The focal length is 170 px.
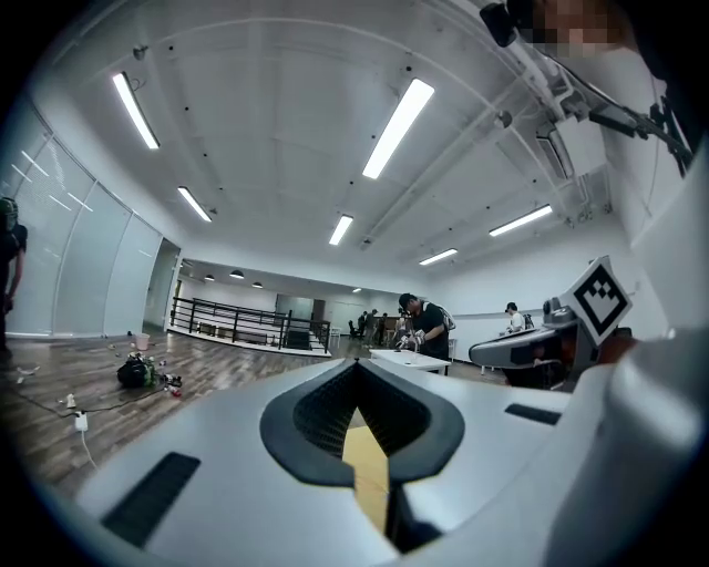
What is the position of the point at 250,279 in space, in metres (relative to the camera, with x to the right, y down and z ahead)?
(-3.924, -0.051, 5.596)

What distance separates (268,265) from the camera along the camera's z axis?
4.414 m

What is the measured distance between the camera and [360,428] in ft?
1.777

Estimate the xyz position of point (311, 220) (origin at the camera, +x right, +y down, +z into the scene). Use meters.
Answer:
(-1.216, -1.616, 4.275)

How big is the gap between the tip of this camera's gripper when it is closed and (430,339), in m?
2.128

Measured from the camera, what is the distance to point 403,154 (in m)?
2.197

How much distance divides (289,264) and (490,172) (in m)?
5.064

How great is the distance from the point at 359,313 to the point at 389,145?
17.353 feet

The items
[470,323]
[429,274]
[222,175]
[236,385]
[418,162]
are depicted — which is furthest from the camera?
[429,274]

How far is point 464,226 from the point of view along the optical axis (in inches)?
138.57

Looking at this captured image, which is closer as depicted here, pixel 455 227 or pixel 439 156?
pixel 439 156

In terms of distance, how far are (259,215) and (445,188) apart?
4.571m

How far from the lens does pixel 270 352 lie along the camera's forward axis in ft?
12.882

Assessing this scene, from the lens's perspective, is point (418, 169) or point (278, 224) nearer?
point (418, 169)

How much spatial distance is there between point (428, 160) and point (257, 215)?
4.344 m

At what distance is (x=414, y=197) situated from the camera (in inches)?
116.71

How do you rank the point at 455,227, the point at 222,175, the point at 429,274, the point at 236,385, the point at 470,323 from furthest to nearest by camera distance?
the point at 429,274, the point at 470,323, the point at 455,227, the point at 222,175, the point at 236,385

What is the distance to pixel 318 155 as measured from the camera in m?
2.436

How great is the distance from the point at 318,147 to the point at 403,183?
5.261ft

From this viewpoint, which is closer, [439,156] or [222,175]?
[439,156]

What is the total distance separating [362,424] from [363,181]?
3.730 metres

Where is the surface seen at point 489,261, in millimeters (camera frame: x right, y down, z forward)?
(3778, -549, 4075)

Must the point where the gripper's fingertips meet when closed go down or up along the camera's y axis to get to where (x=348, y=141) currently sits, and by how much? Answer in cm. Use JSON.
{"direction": "up", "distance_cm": 222.2}

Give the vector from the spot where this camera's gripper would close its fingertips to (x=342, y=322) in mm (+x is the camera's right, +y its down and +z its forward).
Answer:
(-511, 1418, 5660)

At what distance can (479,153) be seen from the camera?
1.824 m

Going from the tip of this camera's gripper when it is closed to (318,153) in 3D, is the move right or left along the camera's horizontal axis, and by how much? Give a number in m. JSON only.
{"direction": "left", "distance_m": 0.660}

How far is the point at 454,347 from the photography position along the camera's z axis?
15.450 feet
